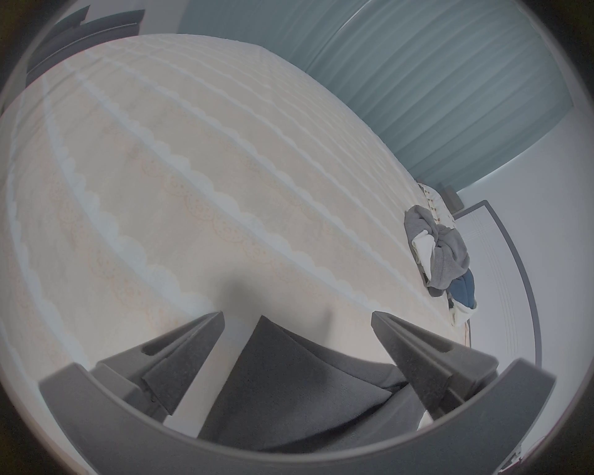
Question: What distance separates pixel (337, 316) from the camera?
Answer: 14.4 centimetres

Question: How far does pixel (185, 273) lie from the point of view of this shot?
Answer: 9.2 centimetres

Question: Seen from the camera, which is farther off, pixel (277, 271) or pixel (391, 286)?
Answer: pixel (391, 286)

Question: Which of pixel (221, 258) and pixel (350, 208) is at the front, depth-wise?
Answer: pixel (221, 258)

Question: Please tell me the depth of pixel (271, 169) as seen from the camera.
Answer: 17.4 centimetres

